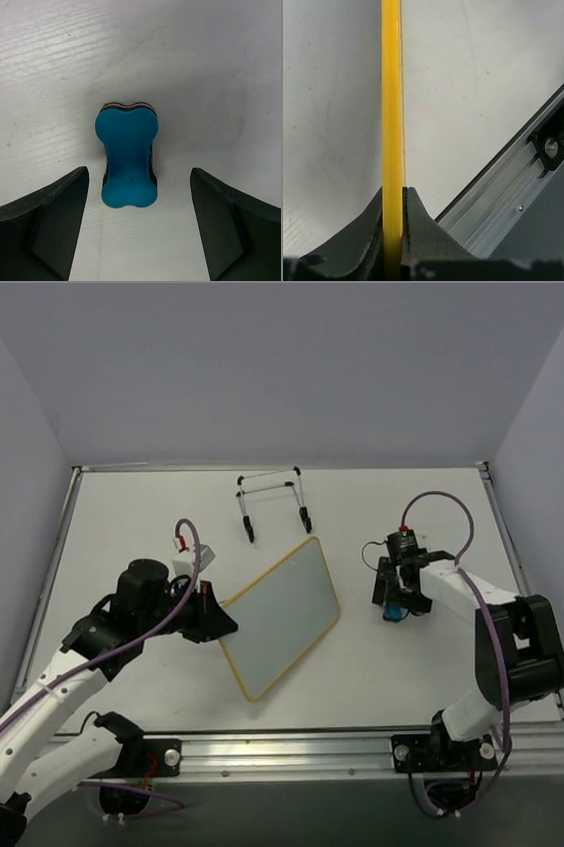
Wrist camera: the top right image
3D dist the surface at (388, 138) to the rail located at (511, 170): 0.384 m.
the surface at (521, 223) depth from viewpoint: 0.468 m.
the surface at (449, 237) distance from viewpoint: 0.089 m.
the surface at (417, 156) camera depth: 0.378 m.
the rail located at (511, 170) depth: 0.462 m.
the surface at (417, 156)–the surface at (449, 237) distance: 0.289 m.
